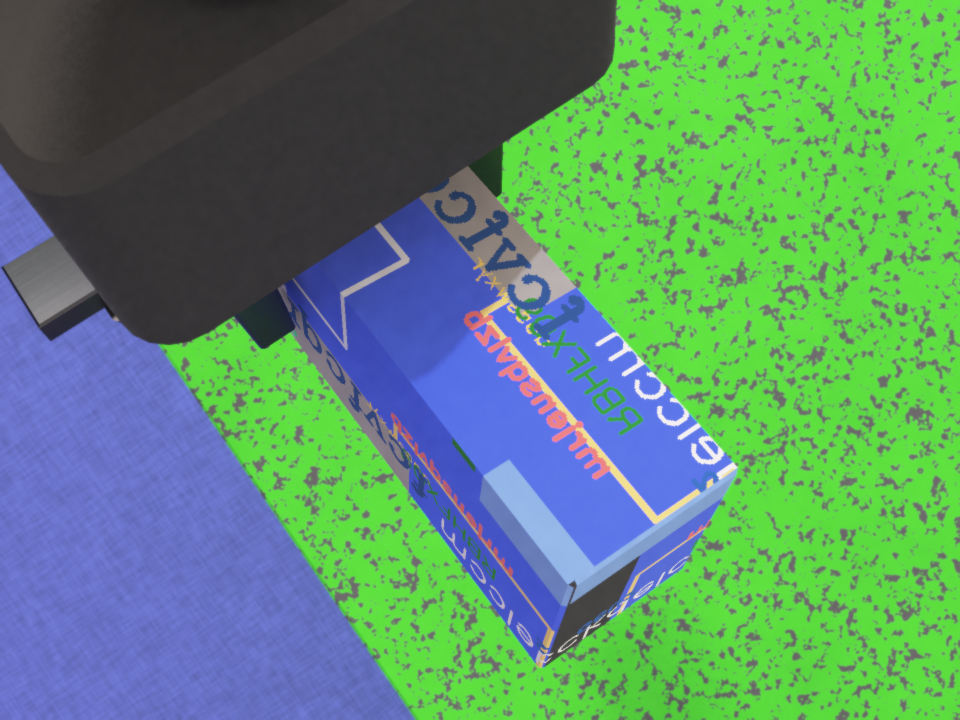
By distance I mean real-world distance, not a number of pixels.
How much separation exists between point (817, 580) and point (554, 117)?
10.49 inches

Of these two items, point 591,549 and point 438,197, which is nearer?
point 591,549

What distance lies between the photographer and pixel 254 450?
584mm

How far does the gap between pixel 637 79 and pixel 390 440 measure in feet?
1.220

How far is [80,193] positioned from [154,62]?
2.1cm

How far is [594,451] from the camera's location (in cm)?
21.4

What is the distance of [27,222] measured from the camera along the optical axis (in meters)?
1.288

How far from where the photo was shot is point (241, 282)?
0.638ft

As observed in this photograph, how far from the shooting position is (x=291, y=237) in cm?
19.3

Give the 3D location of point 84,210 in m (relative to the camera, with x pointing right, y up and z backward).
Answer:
(-0.055, 0.021, -0.161)

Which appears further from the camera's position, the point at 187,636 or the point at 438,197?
the point at 187,636

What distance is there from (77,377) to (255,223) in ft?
3.893

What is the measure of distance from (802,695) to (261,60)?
516 mm

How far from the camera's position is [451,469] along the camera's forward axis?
22.5 cm

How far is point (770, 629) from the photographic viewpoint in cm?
59.0

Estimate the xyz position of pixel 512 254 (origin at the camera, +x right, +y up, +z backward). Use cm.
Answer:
(0.7, 2.1, -23.6)

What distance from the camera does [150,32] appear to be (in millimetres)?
165

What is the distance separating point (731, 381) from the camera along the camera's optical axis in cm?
58.3

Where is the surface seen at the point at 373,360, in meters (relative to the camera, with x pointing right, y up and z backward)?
(-0.021, 0.000, -0.233)

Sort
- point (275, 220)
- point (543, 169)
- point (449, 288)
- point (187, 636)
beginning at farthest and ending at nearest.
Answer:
1. point (187, 636)
2. point (543, 169)
3. point (449, 288)
4. point (275, 220)

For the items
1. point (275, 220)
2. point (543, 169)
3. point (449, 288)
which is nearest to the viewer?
point (275, 220)

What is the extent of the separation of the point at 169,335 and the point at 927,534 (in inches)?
19.23

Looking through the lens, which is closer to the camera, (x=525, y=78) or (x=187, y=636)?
(x=525, y=78)
